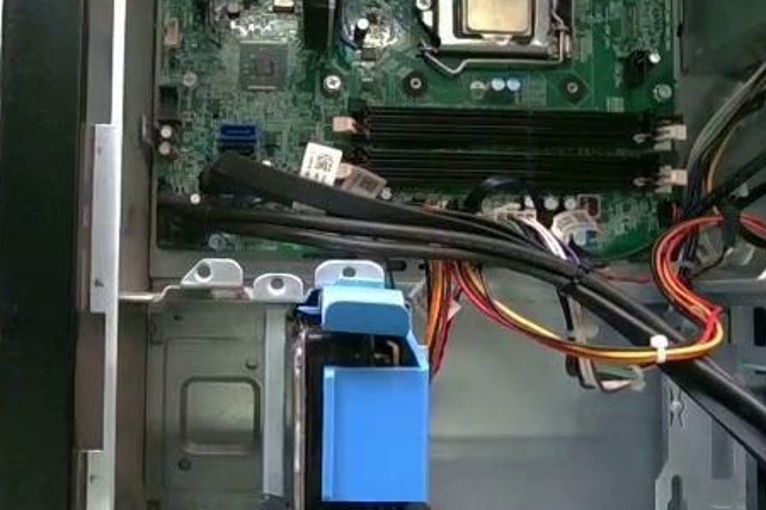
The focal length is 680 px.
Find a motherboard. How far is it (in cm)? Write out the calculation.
Location: (434, 26)
Endpoints: (159, 51), (673, 51)
Apparent size = 673 - 159 = 514 px
Real size: about 24.4 cm
Depth = focal length * real size / apparent size = 680 * 24.4 / 514 = 32.3 cm
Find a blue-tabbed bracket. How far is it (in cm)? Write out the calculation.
Location: (373, 403)
Endpoints: (323, 395), (428, 384)
Apparent size = sqrt((428 - 323)^2 + (395 - 384)^2) = 106 px
Real size: about 2.0 cm
Depth = focal length * real size / apparent size = 680 * 2.0 / 106 = 12.8 cm
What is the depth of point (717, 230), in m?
0.299
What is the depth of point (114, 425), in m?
0.158
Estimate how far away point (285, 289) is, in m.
0.168
